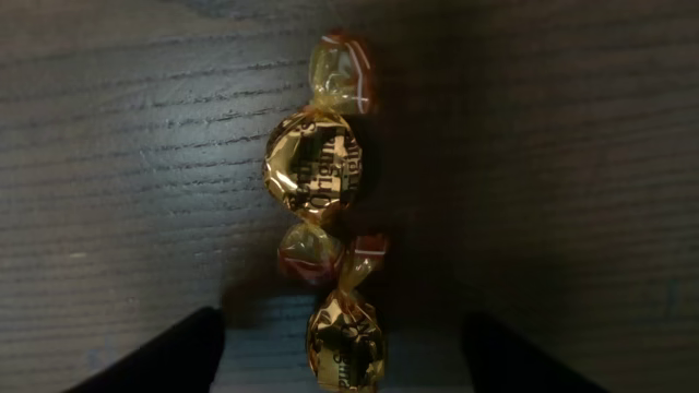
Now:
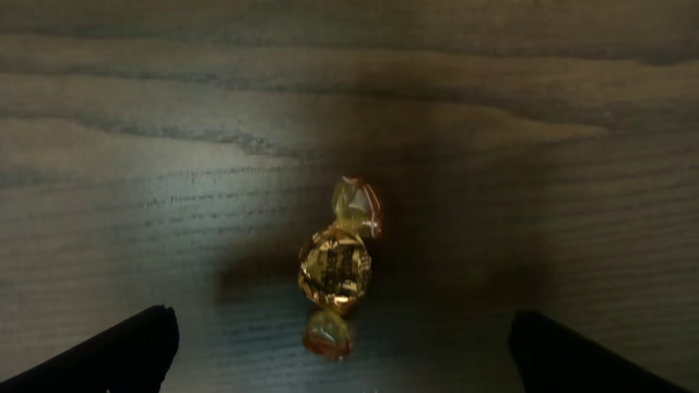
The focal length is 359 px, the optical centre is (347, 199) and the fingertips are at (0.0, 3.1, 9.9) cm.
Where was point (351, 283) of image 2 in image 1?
[332, 179]
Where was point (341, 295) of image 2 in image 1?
[319, 197]
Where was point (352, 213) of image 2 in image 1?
[334, 85]
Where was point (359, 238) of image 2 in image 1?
[343, 119]
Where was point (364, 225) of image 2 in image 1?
[349, 100]
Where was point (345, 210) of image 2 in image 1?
[325, 81]
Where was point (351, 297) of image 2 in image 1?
[333, 199]
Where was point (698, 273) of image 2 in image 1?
out of view
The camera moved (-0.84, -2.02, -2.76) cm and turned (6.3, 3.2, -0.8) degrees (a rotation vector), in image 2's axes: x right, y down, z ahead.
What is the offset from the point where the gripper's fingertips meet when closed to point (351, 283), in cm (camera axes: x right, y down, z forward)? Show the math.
Match in image 1: (332, 179)
Lens distortion: small
With the camera's turn undone = (332, 179) rotated by (-6.3, -3.2, 0.8) degrees = (312, 218)
Disparity in y = 218 - 283 = -65 px
Pixels from centre = 218 - 199 = 19 px
Depth = (focal length · move down - pixels from centre · move ahead) / disparity = (359 · (-2.02) - 19 · (-2.76)) / (-65) = (-725.18 - (-52.44)) / (-65) = -672.74 / (-65) = 10.3 cm
Right of the camera = (x - centre x) · depth / focal length = (351 - 347) · 10.3 / 359 = 0.1 cm
Down from the camera = (y - centre y) · depth / focal length = (283 - 199) · 10.3 / 359 = 2.4 cm
Offset = (right, down, depth) - fingertips = (0.1, 2.4, 10.3) - (0.0, 3.1, 9.9) = (0.1, -0.7, 0.4) cm
Between the fingers? maybe
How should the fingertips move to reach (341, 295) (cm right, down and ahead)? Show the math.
Match in image 1: (319, 197)
Lens distortion: small
With the camera's turn undone = (319, 197) rotated by (-6.3, -3.2, 0.8) degrees = (298, 236)
Disparity in y = 236 - 295 = -59 px
Pixels from centre = 236 - 199 = 37 px
Depth = (focal length · move down - pixels from centre · move ahead) / disparity = (359 · (-2.02) - 37 · (-2.76)) / (-59) = (-725.18 - (-102.12)) / (-59) = -623.06 / (-59) = 10.6 cm
Right of the camera = (x - centre x) · depth / focal length = (341 - 347) · 10.6 / 359 = -0.2 cm
Down from the camera = (y - centre y) · depth / focal length = (295 - 199) · 10.6 / 359 = 2.8 cm
Offset = (right, down, depth) - fingertips = (-0.2, 2.8, 10.6) - (0.0, 3.1, 9.9) = (-0.2, -0.3, 0.7) cm
Between the fingers? maybe
